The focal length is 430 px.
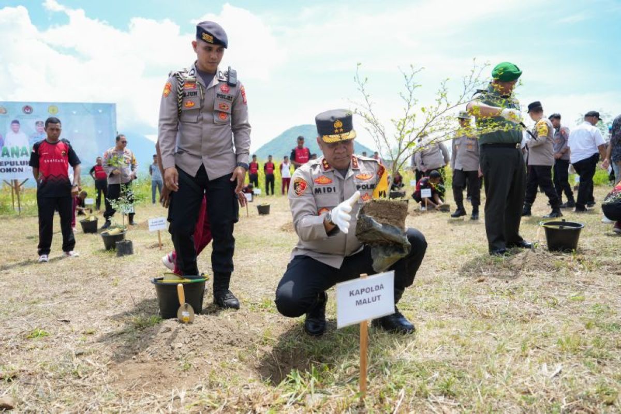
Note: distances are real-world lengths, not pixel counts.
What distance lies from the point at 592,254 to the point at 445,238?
2.00m

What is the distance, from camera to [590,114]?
26.6 feet

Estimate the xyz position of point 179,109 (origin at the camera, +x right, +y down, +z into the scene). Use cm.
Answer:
(-96, -72, 313)

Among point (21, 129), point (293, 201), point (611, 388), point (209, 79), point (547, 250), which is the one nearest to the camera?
point (611, 388)

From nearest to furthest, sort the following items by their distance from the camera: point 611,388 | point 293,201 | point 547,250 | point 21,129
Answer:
point 611,388 < point 293,201 < point 547,250 < point 21,129

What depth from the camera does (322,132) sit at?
8.41 feet

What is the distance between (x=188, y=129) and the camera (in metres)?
3.17

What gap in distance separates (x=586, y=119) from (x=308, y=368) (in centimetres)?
825

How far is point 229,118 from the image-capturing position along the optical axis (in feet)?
10.8

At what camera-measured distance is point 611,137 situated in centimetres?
620

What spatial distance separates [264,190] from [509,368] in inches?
700

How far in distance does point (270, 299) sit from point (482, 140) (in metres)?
2.65

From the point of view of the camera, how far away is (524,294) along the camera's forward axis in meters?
3.30

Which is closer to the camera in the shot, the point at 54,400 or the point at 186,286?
the point at 54,400

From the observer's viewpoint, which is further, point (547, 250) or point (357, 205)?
point (547, 250)

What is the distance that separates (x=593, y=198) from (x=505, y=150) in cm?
617

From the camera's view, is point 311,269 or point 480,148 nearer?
point 311,269

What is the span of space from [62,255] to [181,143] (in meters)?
4.08

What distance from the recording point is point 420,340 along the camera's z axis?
255 cm

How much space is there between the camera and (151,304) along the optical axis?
11.9 feet

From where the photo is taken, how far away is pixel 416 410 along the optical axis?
1.88 meters

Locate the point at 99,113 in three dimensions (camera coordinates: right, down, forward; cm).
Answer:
(-697, -310, 1404)

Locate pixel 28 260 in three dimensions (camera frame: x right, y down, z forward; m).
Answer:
(-3.94, 0.75, 5.93)
